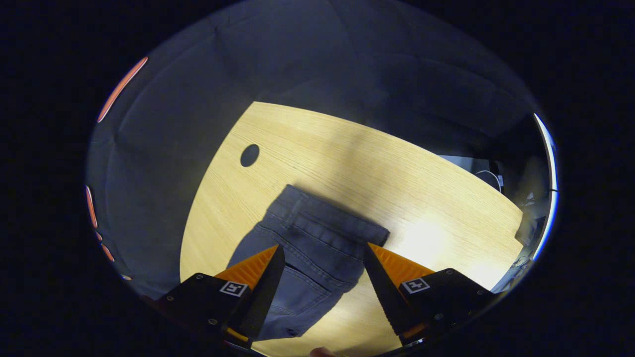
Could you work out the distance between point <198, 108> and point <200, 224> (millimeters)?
339 mm

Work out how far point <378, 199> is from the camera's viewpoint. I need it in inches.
8.2 in

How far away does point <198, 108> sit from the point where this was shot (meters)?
0.240 m

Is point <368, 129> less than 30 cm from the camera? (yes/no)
yes

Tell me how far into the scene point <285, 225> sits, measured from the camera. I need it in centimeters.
22.3 cm

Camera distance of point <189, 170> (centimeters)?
31.3 cm

